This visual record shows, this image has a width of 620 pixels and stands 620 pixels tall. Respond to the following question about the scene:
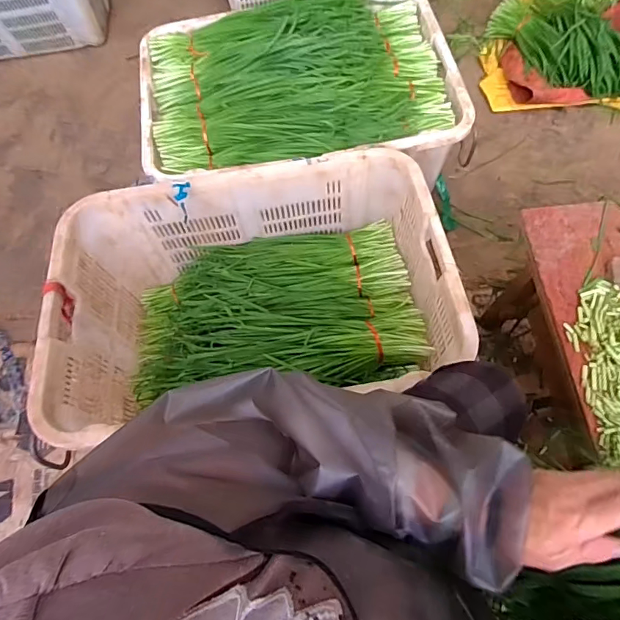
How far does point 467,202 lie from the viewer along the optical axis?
4.128 ft

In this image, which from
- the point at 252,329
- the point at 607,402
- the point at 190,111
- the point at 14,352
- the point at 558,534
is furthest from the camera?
the point at 14,352

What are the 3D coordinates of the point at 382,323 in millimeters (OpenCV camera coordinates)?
(140, 25, 837)

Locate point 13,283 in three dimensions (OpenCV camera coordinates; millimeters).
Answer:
(-877, -79, 1291)

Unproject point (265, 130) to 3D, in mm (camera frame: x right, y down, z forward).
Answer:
(-91, -373, 902)

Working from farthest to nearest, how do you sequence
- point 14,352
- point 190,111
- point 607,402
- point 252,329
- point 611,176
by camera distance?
point 611,176 → point 14,352 → point 190,111 → point 252,329 → point 607,402

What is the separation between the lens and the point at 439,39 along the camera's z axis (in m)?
0.985

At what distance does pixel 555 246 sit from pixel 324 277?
435 millimetres

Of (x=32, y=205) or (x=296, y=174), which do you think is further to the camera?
(x=32, y=205)

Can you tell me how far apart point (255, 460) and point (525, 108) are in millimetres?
1456

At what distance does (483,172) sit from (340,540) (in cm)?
125.8

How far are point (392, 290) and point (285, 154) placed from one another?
358 millimetres

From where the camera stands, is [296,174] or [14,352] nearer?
[296,174]

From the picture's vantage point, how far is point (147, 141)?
905 mm

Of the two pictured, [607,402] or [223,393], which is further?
[607,402]

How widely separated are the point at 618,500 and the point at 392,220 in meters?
0.696

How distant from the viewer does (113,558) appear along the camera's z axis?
0.626ft

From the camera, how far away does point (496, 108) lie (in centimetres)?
138.9

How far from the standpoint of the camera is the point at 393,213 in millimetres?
930

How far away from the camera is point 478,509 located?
0.374 m

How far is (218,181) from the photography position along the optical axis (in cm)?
83.0

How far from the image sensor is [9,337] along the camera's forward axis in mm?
1118

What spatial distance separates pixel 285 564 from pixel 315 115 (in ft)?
2.699
